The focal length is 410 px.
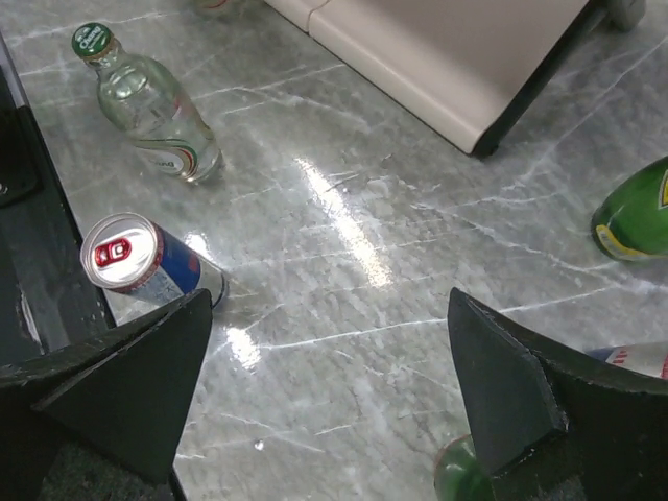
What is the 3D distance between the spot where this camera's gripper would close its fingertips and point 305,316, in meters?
0.233

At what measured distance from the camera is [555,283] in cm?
36.7

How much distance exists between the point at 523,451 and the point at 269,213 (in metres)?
0.350

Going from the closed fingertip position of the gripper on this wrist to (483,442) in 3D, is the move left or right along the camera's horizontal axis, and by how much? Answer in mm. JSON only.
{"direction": "right", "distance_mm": 44}

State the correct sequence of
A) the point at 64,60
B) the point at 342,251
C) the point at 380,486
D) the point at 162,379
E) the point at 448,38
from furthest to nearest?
the point at 64,60 → the point at 448,38 → the point at 342,251 → the point at 380,486 → the point at 162,379

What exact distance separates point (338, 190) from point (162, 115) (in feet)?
0.560

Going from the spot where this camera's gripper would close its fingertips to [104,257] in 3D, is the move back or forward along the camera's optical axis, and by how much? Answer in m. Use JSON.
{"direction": "forward", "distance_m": 0.114}

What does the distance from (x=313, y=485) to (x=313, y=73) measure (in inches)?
15.98

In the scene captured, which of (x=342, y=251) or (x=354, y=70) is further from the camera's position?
(x=354, y=70)

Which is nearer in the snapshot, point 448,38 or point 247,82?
point 448,38

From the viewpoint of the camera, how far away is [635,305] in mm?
357

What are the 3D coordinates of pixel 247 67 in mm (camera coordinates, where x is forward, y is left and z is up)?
(462, 106, 204)

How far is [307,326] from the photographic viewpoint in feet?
1.224

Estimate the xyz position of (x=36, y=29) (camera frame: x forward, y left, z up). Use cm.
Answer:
(50.5, 37.9, 27.1)

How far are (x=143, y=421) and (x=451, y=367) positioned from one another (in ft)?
0.977

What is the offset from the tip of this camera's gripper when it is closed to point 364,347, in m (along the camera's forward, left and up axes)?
(0.215, -0.026, -0.069)

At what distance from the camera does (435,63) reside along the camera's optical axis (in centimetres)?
41.2

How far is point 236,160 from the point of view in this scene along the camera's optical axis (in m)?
0.429

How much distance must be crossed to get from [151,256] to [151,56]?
13.02 inches

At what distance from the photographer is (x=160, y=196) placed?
424mm

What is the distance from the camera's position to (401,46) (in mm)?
422

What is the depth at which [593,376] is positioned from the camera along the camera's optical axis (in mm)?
71

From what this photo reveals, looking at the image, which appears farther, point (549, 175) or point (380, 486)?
point (549, 175)

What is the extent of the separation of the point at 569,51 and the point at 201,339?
365mm

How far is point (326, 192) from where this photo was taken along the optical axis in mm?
410

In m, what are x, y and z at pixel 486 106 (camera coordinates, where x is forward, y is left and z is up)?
(0.392, -0.140, 0.136)

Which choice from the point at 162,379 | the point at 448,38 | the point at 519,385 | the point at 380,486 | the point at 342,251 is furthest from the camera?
the point at 448,38
